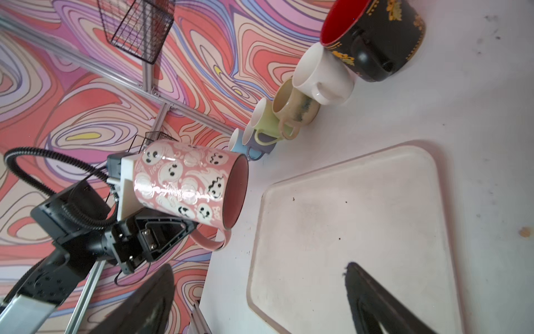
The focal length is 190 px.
If the camera may only move in a straight line, which of the pink mug seen at (190, 180) or the white mug seen at (321, 77) is the longer trip to bump? The white mug
Suppose someone rolled the beige mug seen at (295, 108) directly at the handle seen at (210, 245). Would it head toward the left or right of the photo? Left
Someone ordered these by distance from the lens, farthest first: the beige mug seen at (295, 108), then the black mug seen at (371, 31). Is that wrong or correct? Correct
When shrinking the frame from the right edge only, which survives the crop longest, the handle or the black mug seen at (371, 31)? The handle
Which side of the beige mug seen at (295, 108), right or left from the camera's view, is nearer to the pink mug seen at (190, 180) for a hand to reach in? Left
A robot must accept the correct claim about distance to the camera. Which does it accept: the beige mug seen at (295, 108) is nearer or the black mug seen at (371, 31) is nearer? The black mug is nearer
